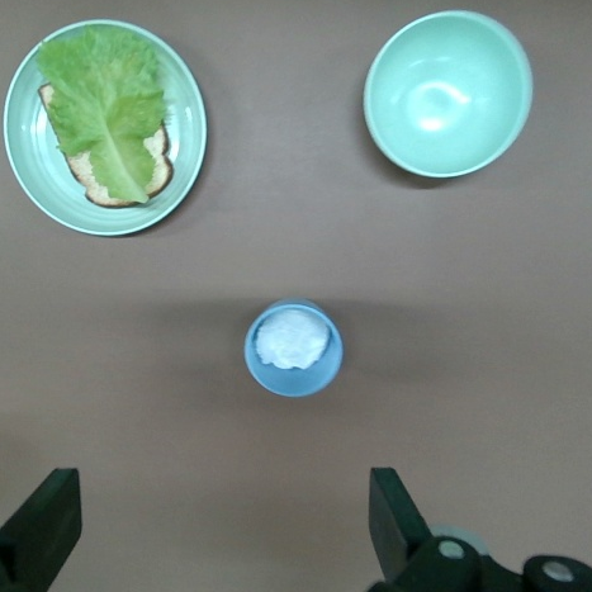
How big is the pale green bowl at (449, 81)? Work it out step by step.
Real span ≈ 13.6 cm
Opposite edges: (364, 93), (531, 93)
Span in pixels = 531 - 364 = 167 px
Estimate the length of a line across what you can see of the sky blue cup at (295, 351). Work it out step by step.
Real span ≈ 8.6 cm
Opposite edges: (259, 315), (327, 383)
Span in pixels = √((327 - 259)² + (383 - 315)²) = 96 px
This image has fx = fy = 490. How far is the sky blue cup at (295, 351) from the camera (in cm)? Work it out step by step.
Distance from the camera = focal length × real span / span in pixels = 490 × 8.6 / 96 = 43.9 cm
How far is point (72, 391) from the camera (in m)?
0.538
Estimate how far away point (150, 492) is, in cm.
54.8
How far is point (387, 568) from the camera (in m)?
0.127
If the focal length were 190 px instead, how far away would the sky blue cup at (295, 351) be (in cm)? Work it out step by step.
Distance from the camera = focal length × real span / span in pixels = 190 × 8.6 / 96 = 17.0 cm
